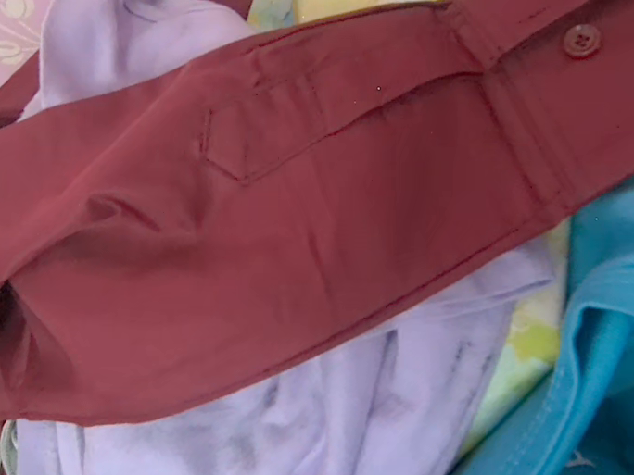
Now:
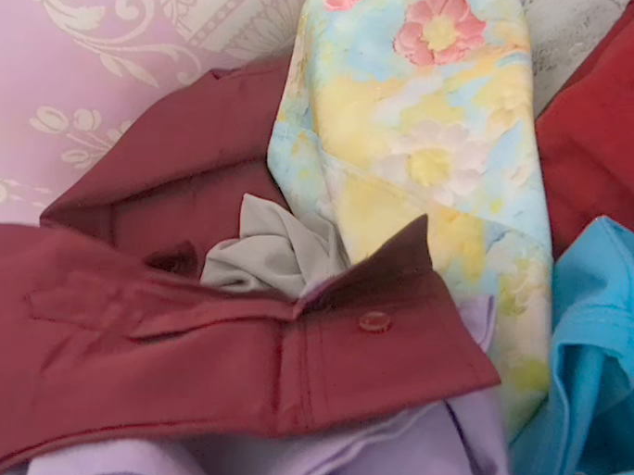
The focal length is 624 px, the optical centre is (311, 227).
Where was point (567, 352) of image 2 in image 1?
[587, 318]
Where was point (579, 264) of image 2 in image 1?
[616, 217]
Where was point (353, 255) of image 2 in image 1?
hidden
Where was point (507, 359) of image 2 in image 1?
[510, 322]
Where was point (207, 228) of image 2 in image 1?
hidden
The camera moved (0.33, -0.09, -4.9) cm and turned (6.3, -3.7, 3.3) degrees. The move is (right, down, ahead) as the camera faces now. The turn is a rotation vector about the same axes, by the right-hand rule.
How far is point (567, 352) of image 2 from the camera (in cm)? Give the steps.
Same point in image 1: (587, 318)
Lens distortion: small, but non-square pixels can throw off triangulation
Estimated depth ≈ 21.4 cm
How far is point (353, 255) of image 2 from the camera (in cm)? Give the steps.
Same point in image 1: hidden, so can't triangulate
Estimated depth ≈ 29.6 cm
